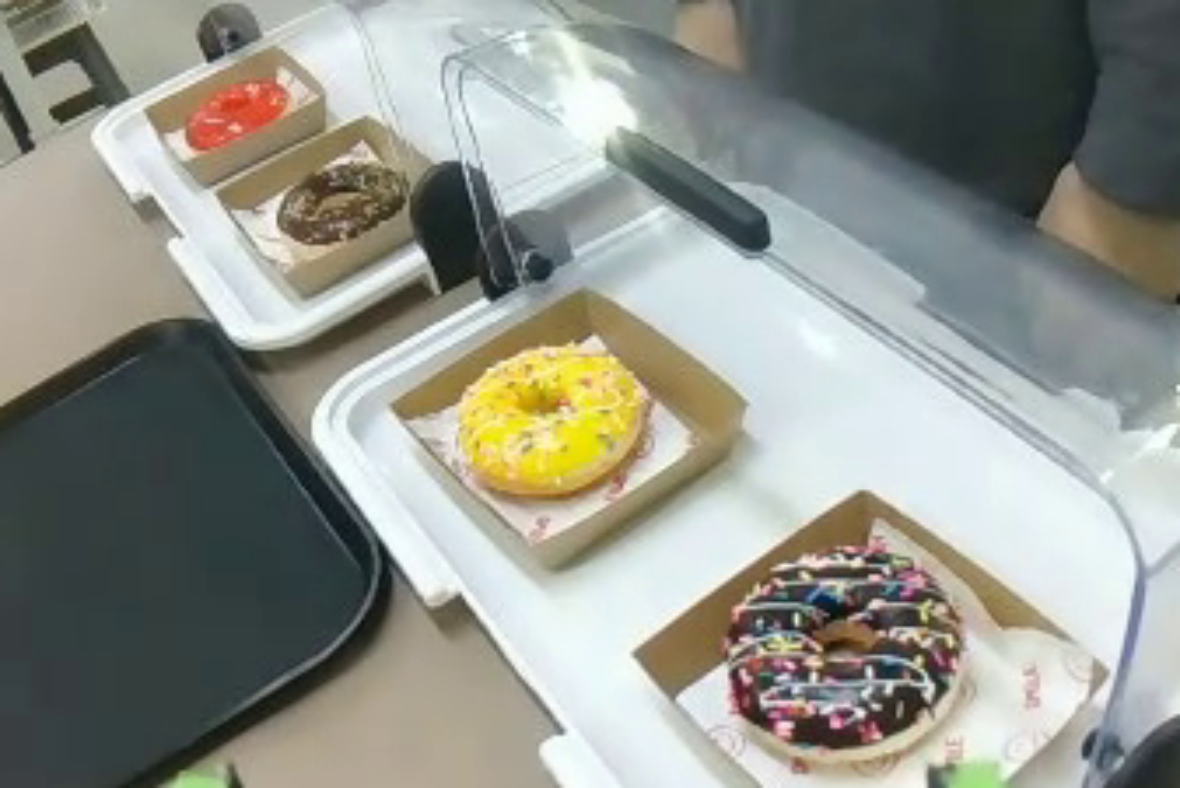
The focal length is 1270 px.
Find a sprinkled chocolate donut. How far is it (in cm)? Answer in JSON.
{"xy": [842, 649], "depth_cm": 45.8}
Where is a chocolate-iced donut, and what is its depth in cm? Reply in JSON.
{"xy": [344, 201], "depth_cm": 81.7}
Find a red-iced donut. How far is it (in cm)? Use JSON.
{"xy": [243, 106], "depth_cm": 96.6}
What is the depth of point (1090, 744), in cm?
37.4
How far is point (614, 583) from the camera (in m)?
0.56
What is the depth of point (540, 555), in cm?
55.7
